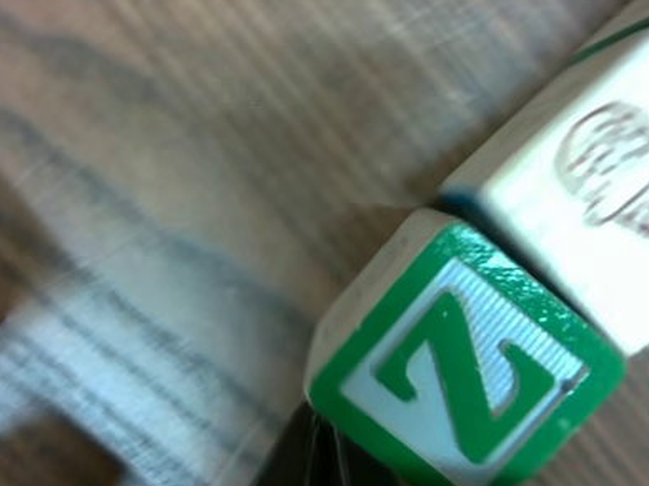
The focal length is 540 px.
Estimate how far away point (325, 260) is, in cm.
9.8
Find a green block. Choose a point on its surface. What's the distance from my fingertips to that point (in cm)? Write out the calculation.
Where the fingertips would meet: pixel (322, 432), depth ≈ 9.5 cm
Green block: pixel (463, 371), depth ≈ 6.7 cm
Forward = object depth − fingertip depth = 6.7 − 9.5 = -2.8 cm
Right of the fingertips ≈ 1.8 cm
Down from the fingertips ≈ -1.8 cm
Total distance = √(forward² + right² + down²) = √((-2.8)² + 1.8² + (-1.8)²) = 3.8 cm
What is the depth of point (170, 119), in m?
0.097
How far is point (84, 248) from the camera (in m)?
0.100
